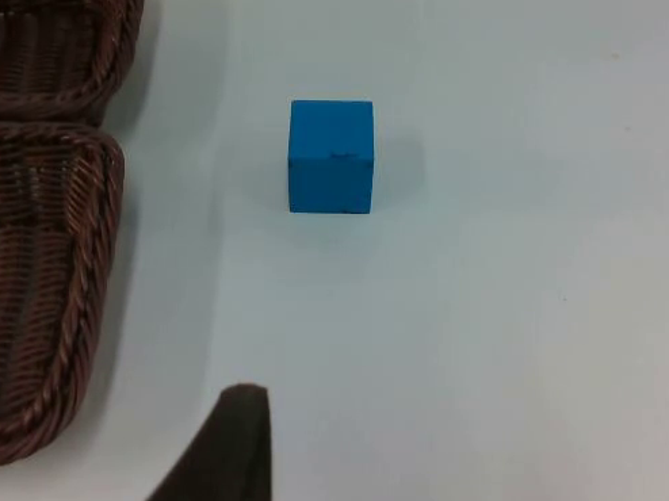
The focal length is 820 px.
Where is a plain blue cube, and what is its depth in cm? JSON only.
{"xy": [329, 132], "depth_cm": 47.5}
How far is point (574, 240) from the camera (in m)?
0.48
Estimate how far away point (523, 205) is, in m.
0.50
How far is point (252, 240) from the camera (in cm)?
48.6
